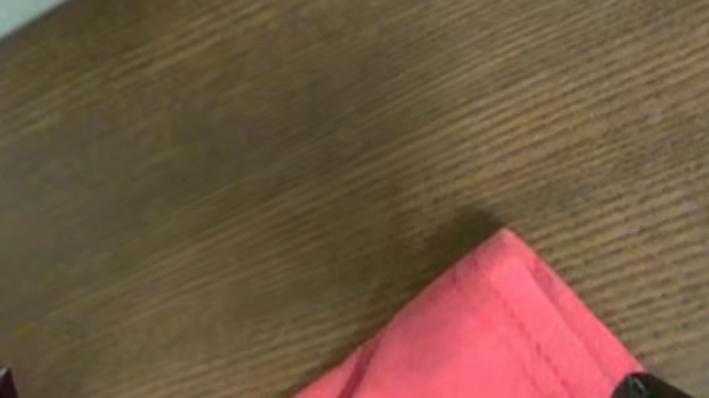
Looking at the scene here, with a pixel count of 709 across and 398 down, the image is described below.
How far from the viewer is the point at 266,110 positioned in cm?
17.9

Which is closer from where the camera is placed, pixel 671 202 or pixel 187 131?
pixel 671 202

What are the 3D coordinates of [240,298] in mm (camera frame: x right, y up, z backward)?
(-29, -25, -179)

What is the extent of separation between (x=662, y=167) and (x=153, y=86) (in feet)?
0.427

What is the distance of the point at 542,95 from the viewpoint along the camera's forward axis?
6.27 inches

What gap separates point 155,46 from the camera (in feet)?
0.624

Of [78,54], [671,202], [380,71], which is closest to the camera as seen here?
[671,202]

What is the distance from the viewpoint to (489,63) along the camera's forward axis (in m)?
0.163

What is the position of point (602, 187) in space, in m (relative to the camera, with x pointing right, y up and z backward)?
(0.054, 0.003, -0.155)

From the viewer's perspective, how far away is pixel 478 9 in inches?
6.47

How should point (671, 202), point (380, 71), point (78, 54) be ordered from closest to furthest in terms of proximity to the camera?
point (671, 202) < point (380, 71) < point (78, 54)

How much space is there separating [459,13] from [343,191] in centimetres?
5.1

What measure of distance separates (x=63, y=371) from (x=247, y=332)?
0.193ft

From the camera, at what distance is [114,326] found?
7.47 inches

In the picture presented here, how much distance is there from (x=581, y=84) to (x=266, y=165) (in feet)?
0.257

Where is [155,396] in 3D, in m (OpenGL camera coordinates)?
(-0.053, -0.052, -0.185)

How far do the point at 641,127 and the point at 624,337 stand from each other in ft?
0.148

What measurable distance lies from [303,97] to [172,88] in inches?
1.54

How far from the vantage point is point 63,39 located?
0.656 ft

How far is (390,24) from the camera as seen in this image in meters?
0.170

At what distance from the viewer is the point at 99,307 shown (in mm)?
191

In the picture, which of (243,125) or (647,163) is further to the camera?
(243,125)

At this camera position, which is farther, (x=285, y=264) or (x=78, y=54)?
(x=78, y=54)
